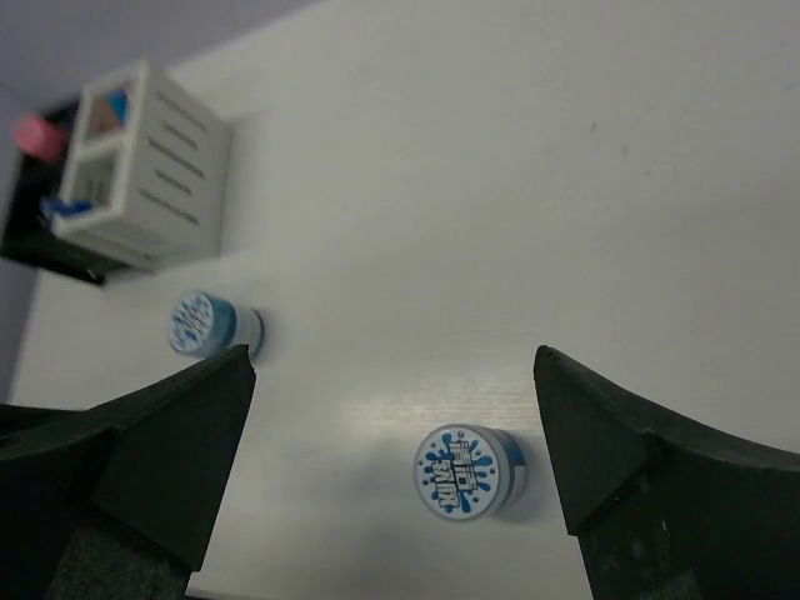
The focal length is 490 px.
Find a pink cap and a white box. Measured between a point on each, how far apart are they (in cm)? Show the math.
Pink cap: pixel (43, 140), depth: about 55.9 cm
White box: pixel (151, 174), depth: about 51.3 cm
Difference across the image: about 15.9 cm
Depth difference = 55.9 - 51.3 = 4.6 cm
Straight-line distance = sqrt(difference across the image^2 + depth difference^2) = sqrt(15.9^2 + 4.6^2) = 16.6 cm
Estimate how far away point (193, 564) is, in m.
0.11
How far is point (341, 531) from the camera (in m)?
0.42
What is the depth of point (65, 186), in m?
0.53
